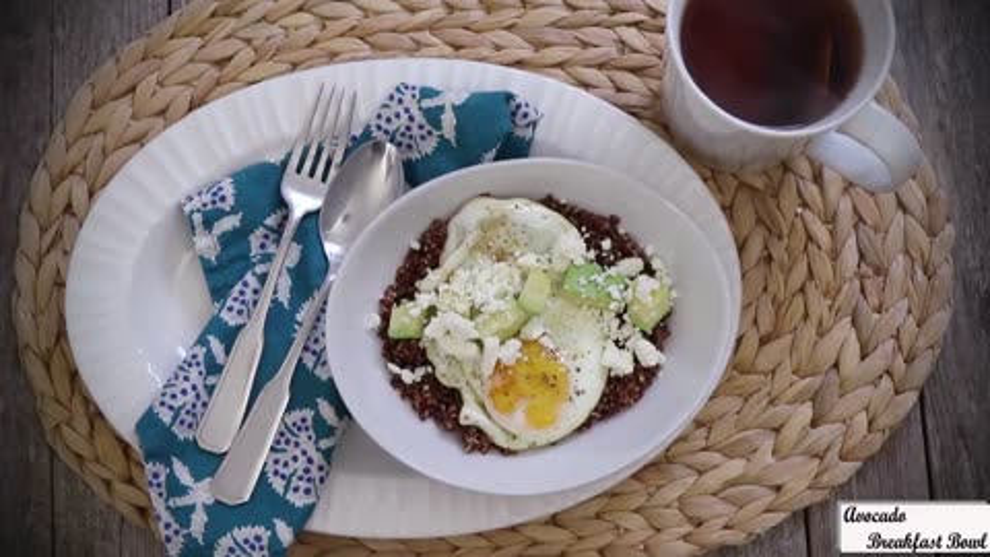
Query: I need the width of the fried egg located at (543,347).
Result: Approximately 8.4 centimetres.
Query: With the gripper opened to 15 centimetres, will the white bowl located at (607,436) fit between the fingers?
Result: No.
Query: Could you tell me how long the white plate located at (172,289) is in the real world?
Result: Approximately 31.9 centimetres.
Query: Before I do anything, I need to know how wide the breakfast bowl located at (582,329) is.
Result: Approximately 19.0 centimetres.
